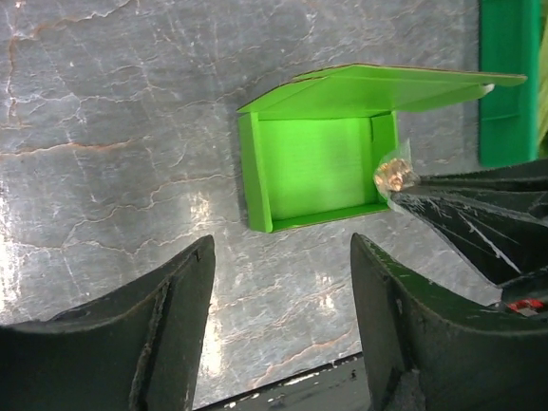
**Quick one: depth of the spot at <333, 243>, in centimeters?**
The spot at <333, 243> sits about 30.8 cm away.

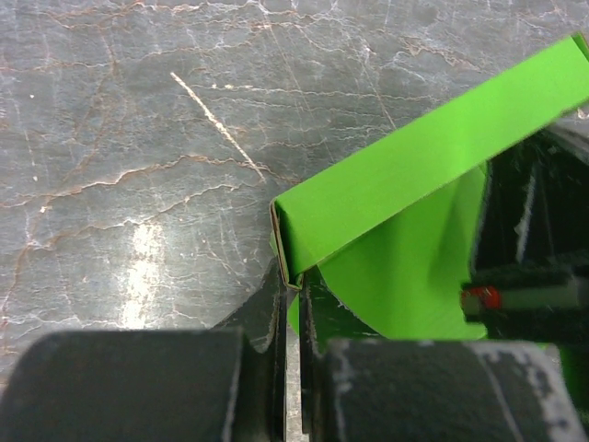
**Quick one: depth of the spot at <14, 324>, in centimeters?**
The spot at <14, 324> sits about 16.0 cm away.

